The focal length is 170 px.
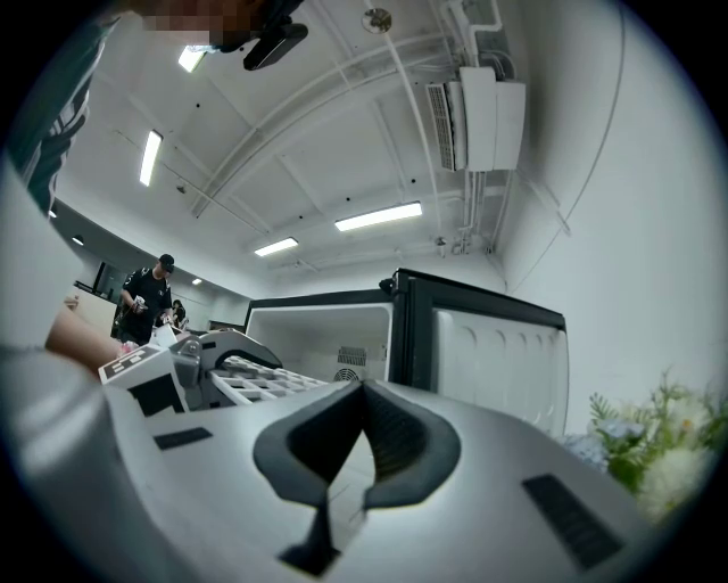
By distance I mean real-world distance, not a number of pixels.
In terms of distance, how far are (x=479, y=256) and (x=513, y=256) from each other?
78.9cm

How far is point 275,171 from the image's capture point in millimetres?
2185

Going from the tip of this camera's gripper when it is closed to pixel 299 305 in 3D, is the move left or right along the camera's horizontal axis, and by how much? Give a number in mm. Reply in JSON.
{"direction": "left", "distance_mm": 110}

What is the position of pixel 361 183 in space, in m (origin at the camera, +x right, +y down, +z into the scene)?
(-0.043, -1.653, 2.377)

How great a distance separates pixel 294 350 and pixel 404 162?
2556mm

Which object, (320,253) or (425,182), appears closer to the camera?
(425,182)

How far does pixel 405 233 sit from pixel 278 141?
251.2 centimetres

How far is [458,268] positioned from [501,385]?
331.9cm

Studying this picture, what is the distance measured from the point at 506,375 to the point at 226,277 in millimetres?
5246

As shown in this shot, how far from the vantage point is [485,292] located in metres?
0.192

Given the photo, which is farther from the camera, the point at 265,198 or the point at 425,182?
the point at 265,198

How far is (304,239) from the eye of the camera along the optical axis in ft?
11.437

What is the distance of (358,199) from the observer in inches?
104.67

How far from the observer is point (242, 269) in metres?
4.152

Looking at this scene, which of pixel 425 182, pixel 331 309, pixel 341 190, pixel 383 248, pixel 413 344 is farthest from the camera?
pixel 383 248

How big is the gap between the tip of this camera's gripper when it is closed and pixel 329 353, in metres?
0.405

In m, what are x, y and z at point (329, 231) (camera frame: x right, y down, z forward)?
(-0.684, -1.179, 3.236)

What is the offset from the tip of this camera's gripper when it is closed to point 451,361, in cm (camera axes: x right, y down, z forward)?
(9.0, 1.4, 4.0)

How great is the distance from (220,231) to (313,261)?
2564 mm

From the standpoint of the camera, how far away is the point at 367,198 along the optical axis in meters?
2.616

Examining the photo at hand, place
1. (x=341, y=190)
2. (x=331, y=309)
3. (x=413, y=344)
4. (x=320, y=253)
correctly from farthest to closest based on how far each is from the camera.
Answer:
1. (x=320, y=253)
2. (x=341, y=190)
3. (x=331, y=309)
4. (x=413, y=344)

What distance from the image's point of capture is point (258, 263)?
4.533 metres

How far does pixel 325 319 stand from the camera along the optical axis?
32.1 cm

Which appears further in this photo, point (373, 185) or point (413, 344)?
point (373, 185)

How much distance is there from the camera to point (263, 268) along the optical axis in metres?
4.648

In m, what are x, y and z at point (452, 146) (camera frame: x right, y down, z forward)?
(0.841, -1.385, 1.233)

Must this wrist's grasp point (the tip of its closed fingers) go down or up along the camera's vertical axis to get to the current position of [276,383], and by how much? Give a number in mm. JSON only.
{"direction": "down", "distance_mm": 44}
